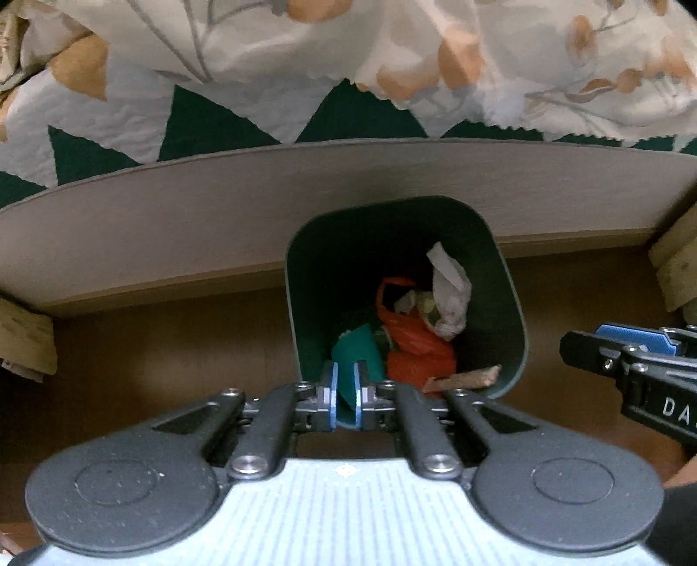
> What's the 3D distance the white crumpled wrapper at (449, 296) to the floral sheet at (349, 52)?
0.306 m
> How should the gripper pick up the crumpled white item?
Pinch it gently by a loose fold and lift it straight up.
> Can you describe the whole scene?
The view looks down past a dark gripper with blue-lined jaws at a brown floor. An open container holding a few colorful items stands there, and patterned fabric hangs along the top of the view. Part of another gripper reaches in from the right.
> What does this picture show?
A robot gripper is seen from above, reaching toward an open container with some discarded items in it, beside patterned fabric.
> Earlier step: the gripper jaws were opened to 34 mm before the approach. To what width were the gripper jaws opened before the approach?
34 mm
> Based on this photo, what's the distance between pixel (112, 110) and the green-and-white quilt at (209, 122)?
0.089 m
